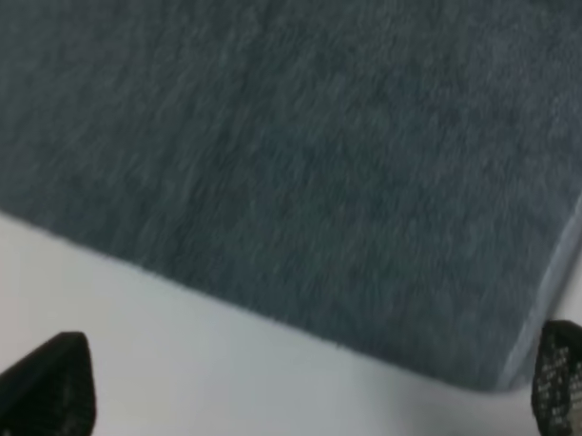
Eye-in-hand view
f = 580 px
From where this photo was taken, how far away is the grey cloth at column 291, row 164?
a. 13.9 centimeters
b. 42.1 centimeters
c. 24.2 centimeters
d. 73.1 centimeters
c.

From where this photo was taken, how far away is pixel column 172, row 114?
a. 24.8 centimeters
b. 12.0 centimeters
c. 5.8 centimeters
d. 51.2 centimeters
a.

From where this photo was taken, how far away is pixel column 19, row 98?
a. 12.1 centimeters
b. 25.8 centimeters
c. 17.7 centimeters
b.

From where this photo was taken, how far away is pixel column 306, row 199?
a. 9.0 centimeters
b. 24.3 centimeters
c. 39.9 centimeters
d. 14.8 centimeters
b.

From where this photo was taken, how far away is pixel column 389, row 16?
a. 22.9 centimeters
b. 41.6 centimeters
a.

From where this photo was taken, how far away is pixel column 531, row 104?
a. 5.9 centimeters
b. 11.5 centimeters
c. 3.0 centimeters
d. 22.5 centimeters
d.

